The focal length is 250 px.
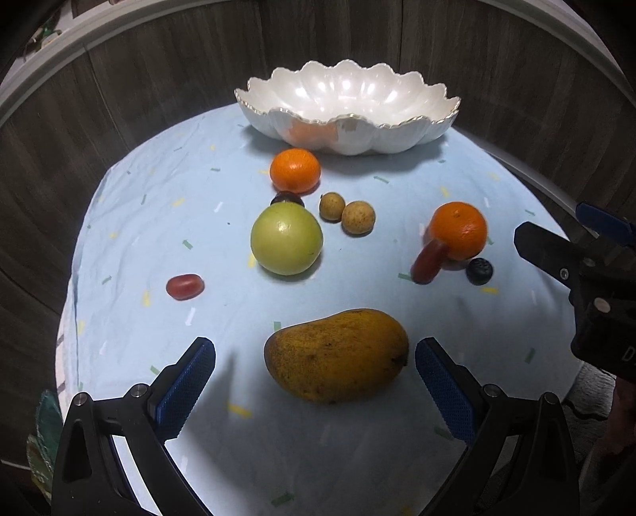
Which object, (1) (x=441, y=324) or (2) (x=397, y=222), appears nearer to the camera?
(1) (x=441, y=324)

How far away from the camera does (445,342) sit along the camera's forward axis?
0.137 m

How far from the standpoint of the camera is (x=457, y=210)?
151 mm

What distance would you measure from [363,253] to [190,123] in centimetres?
40.8

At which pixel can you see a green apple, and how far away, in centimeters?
(286,238), 14.2 centimeters

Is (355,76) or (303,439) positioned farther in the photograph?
(355,76)

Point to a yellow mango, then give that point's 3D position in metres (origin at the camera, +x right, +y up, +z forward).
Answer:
(338, 353), at (0.011, -0.040, 0.110)

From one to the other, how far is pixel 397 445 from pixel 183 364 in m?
0.120

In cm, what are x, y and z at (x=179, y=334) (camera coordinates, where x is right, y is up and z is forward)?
(-9.6, -4.6, 15.1)

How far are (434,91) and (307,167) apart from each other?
0.818 ft

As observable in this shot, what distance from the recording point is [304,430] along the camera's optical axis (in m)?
0.116

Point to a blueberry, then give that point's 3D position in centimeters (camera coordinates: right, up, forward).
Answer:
(479, 271), at (12.2, -0.2, 15.2)

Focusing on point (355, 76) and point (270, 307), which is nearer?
point (270, 307)

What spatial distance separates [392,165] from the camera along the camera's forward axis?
0.235 meters

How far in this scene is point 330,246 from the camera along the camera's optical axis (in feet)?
0.604

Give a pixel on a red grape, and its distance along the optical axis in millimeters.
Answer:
(429, 262), 150 millimeters

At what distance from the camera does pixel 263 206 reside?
21.3cm

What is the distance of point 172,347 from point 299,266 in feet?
0.355

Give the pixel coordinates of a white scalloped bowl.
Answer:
(346, 119)

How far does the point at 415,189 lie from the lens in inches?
8.39

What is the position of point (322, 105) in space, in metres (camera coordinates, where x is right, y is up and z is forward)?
(0.012, 0.261, 0.325)

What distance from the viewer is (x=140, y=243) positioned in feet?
0.652
